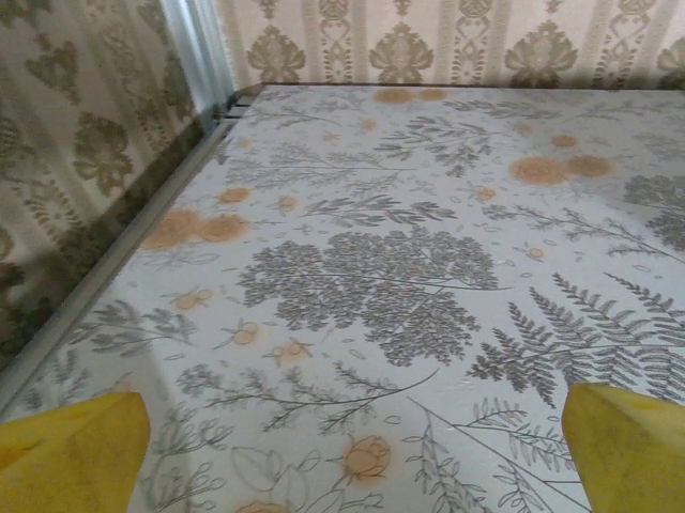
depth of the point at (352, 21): 17.1 inches.
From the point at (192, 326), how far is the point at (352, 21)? 14.1 inches.
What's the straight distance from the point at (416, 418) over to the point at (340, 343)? 2.2 inches.
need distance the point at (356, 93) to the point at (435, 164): 6.3 inches.
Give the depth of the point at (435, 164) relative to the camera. 13.4 inches.
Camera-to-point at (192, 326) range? 9.4 inches.
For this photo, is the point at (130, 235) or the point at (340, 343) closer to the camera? The point at (340, 343).
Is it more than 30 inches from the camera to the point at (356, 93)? Nope.
